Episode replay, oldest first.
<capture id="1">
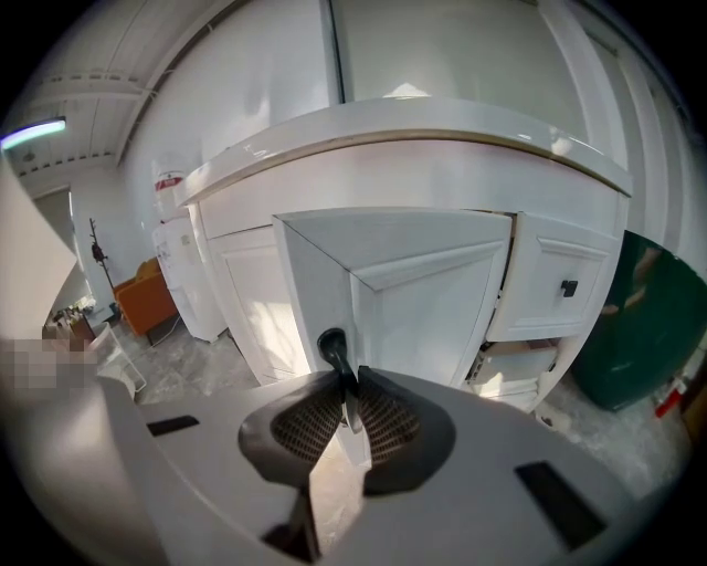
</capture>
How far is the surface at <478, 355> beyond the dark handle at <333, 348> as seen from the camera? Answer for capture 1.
19 centimetres
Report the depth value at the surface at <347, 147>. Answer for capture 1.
18 centimetres
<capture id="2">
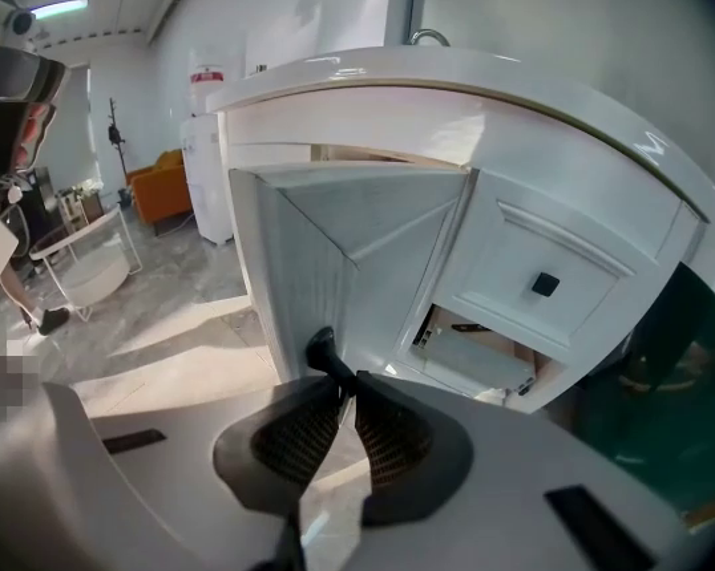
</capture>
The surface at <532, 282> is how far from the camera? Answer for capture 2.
24 centimetres
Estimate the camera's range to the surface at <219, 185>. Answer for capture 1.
22 centimetres
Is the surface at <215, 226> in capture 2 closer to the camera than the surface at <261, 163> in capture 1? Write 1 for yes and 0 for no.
0
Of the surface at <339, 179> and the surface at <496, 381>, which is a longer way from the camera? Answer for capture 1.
the surface at <496, 381>
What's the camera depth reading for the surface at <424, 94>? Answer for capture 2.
18 centimetres
